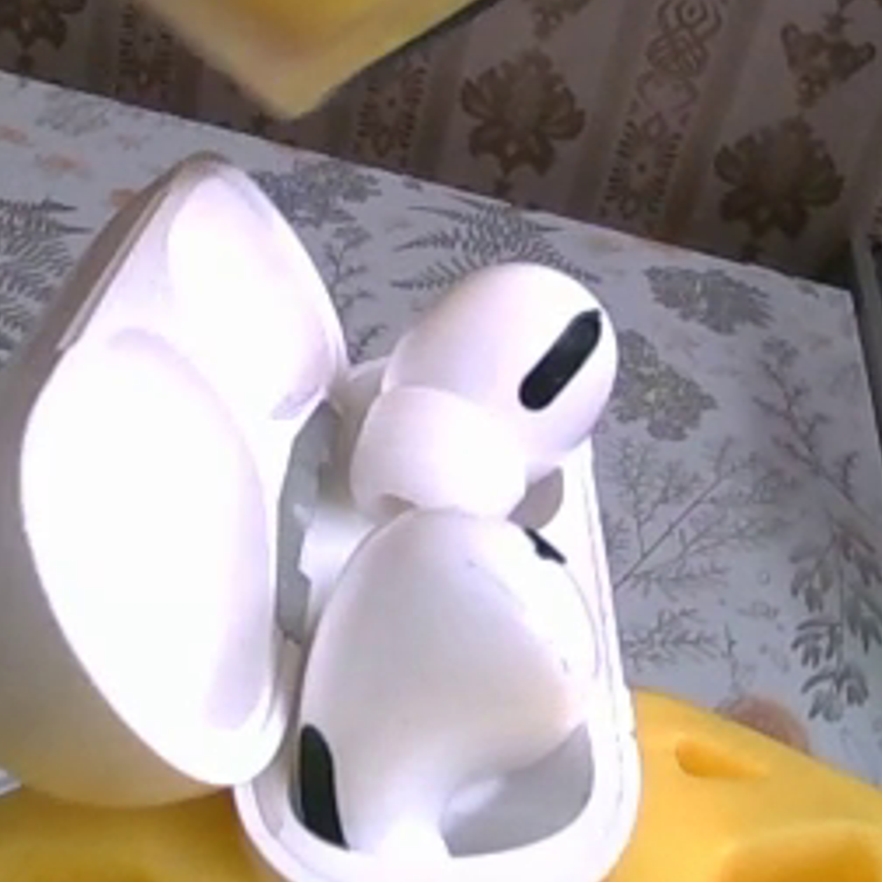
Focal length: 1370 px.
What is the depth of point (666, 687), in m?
0.434
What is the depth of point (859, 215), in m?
0.728
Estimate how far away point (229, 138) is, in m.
0.695
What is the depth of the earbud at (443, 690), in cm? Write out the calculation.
Real size ≈ 1.5 cm
Edge pixels: (311, 646), (570, 732)
Apparent size = √((570 − 311)² + (732 − 646)²) = 273 px
Depth = focal length × real size / apparent size = 1370 × 1.5 / 273 = 7.5 cm
